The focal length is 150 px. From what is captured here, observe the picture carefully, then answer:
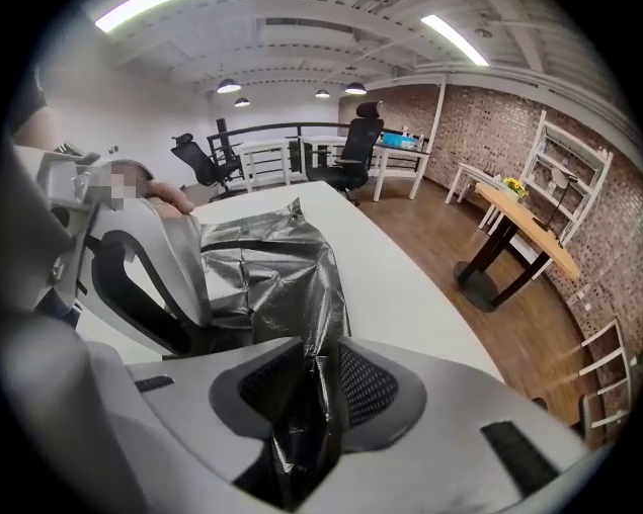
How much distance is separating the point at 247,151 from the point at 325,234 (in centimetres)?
189.3

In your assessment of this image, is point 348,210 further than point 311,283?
Yes

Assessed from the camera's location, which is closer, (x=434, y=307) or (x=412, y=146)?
(x=434, y=307)

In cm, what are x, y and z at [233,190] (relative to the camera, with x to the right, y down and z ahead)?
(-143.3, -108.4, 218.4)

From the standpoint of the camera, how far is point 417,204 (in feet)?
6.642

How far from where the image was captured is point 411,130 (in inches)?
111.72

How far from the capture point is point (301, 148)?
2.198 meters

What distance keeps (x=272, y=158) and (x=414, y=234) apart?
2396 mm

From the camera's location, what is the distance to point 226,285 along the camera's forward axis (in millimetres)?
157

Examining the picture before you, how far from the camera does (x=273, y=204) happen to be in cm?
29.8

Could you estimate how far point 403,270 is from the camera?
0.586 feet

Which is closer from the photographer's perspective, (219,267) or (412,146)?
(219,267)

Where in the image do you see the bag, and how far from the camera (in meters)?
[269, 271], 0.168 meters

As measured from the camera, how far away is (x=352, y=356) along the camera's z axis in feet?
0.263

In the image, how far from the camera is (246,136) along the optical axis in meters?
3.530

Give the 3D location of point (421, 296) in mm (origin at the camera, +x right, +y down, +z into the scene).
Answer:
(113, 45, 151)

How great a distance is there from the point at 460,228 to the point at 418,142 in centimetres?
132.1

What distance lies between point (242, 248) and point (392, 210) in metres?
2.041
